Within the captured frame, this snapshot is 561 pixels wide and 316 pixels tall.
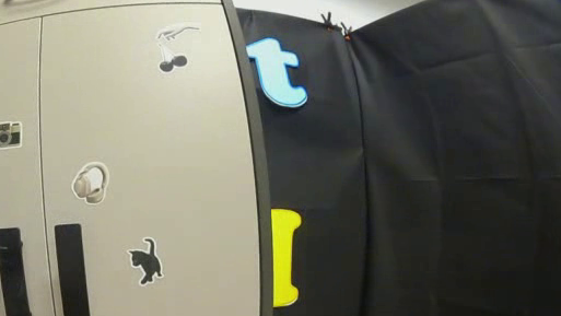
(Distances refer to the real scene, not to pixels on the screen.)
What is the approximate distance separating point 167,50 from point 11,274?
0.368 metres

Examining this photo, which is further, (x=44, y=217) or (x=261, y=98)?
(x=261, y=98)

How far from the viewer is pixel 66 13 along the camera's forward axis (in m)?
0.358

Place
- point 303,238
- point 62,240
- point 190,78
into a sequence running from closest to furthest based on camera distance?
point 62,240 < point 190,78 < point 303,238

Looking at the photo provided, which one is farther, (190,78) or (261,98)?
(261,98)

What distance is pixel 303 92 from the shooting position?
3.266 ft

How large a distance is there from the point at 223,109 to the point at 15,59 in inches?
11.08

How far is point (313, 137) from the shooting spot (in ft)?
3.211

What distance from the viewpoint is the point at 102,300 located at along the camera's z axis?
0.289m

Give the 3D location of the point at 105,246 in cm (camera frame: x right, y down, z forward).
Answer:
(-18.7, 10.6, 30.6)

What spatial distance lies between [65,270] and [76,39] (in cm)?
34.2

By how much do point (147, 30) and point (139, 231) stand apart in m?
0.307

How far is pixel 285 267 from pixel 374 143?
510 mm

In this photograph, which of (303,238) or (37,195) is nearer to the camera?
(37,195)

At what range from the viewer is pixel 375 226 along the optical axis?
3.096 feet

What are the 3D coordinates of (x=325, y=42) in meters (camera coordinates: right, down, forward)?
(0.221, -0.486, 1.097)

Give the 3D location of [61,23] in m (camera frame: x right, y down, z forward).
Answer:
(-0.256, -0.244, 0.354)

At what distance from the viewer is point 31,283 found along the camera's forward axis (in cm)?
25.8

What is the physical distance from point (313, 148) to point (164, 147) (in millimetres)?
651

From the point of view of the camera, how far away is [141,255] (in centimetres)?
32.0

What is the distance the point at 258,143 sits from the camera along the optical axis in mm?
409

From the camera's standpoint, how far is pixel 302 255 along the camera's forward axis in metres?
0.876

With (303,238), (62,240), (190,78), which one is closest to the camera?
(62,240)
